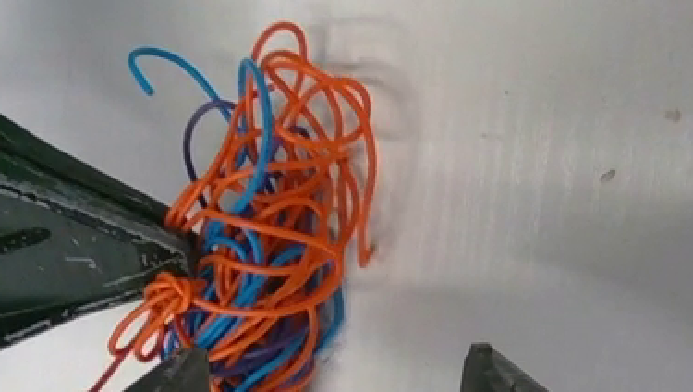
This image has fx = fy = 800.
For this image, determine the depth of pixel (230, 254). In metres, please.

That's 0.190 m.

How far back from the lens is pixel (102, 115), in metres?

I'd estimate 0.258 m.

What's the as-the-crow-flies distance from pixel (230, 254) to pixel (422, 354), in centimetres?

Around 5.2 cm.

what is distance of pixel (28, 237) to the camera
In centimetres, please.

It's 17.6 cm away.

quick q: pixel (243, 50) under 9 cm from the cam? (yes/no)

no

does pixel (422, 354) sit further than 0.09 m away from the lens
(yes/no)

yes

